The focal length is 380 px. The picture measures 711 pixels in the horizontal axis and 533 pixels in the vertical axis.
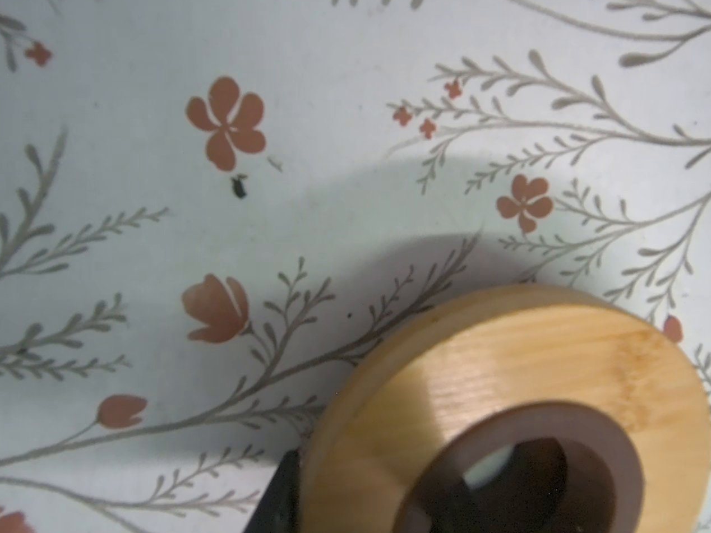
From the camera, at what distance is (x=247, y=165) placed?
0.278 ft

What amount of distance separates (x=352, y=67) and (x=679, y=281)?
0.110 metres

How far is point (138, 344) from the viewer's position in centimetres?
9.0

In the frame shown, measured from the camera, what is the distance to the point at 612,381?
7.8cm

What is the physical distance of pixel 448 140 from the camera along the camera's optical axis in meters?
0.090

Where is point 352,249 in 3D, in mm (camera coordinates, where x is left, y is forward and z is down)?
(1, 93, -4)

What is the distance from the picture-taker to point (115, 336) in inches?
3.49

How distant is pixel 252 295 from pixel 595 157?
94 millimetres

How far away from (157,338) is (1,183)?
0.140 feet

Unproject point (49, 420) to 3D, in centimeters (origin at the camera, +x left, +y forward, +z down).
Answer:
(7.1, 9.1, 3.3)

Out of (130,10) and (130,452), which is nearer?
(130,10)

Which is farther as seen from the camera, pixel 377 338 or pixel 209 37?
pixel 377 338

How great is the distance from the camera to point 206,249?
0.087 meters

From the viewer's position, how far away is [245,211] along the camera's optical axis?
0.087m

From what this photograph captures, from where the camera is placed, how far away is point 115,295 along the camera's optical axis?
0.087 metres

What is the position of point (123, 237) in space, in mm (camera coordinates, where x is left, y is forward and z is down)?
(51, 84, -6)

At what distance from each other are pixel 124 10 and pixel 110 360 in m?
0.070

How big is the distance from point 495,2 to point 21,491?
15.6 cm

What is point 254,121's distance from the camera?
0.083 meters
